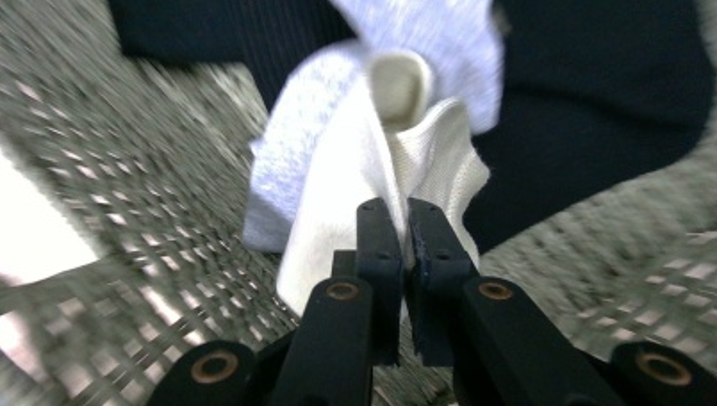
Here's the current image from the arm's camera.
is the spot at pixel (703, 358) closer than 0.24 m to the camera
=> Yes
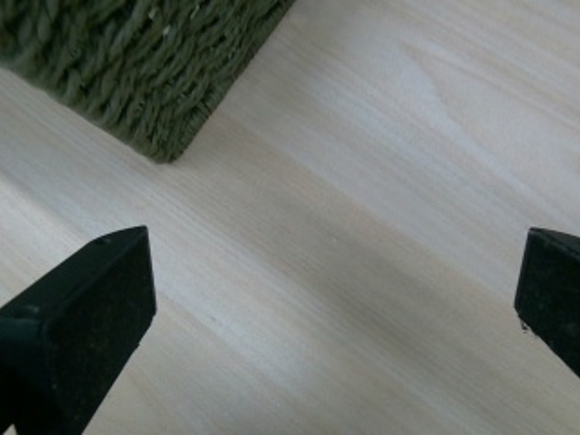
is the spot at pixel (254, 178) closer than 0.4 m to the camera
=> Yes
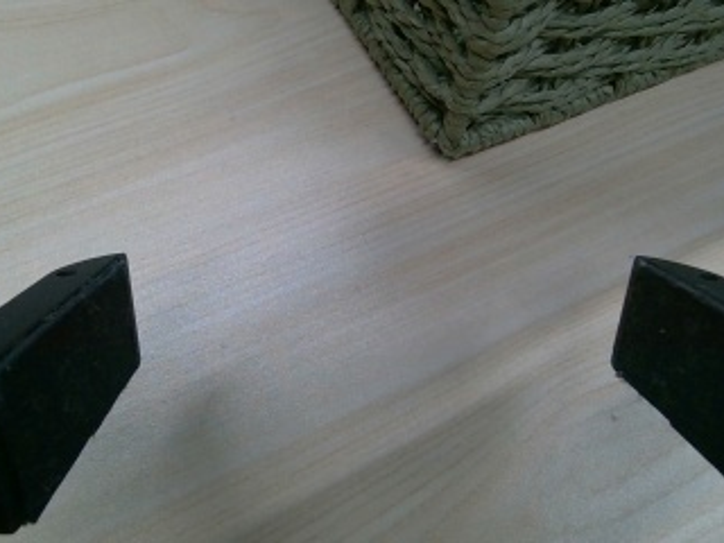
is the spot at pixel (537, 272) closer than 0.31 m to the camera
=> Yes
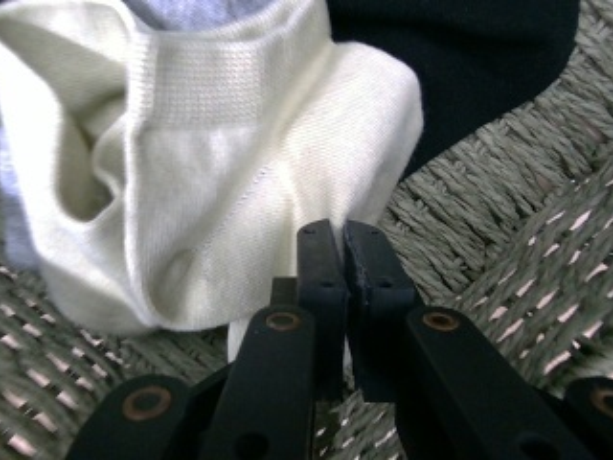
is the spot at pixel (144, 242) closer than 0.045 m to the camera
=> No
